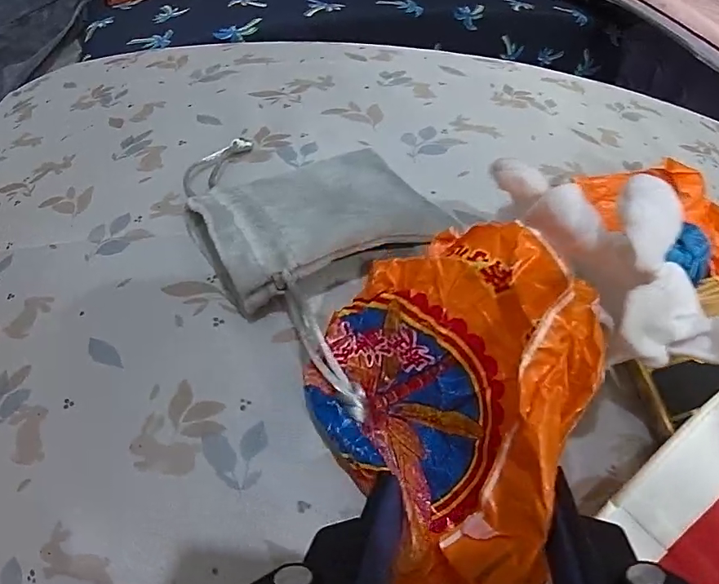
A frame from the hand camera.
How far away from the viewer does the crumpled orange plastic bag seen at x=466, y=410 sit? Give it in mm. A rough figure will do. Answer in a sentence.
From where the picture was taken, the crumpled orange plastic bag seen at x=466, y=410 is about 104 mm away.

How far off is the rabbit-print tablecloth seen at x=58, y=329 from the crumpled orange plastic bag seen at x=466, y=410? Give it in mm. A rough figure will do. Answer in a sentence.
A string stretched from the crumpled orange plastic bag seen at x=466, y=410 to the rabbit-print tablecloth seen at x=58, y=329 would measure 152 mm.

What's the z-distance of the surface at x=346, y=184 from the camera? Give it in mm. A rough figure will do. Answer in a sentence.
The image puts the surface at x=346, y=184 at a depth of 203 mm.

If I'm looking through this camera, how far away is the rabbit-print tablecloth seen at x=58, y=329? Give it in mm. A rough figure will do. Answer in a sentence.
In this image, the depth of the rabbit-print tablecloth seen at x=58, y=329 is roughly 166 mm.

